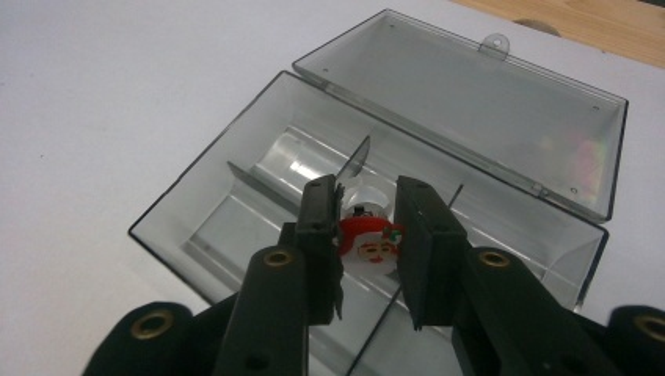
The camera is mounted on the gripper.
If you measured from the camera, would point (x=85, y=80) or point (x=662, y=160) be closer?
Looks like point (x=662, y=160).
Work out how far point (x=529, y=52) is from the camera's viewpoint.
That's 25.2 centimetres.
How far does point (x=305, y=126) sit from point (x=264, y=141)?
They're about 3.1 centimetres apart.
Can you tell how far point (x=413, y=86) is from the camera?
About 24.4 centimetres from the camera.
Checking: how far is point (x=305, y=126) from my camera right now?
Its depth is about 23.3 centimetres.
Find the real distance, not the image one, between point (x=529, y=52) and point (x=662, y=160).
Just about 11.0 centimetres.
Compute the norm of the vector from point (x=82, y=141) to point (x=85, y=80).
~6.2 centimetres
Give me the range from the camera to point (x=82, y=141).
Around 24.5 centimetres.
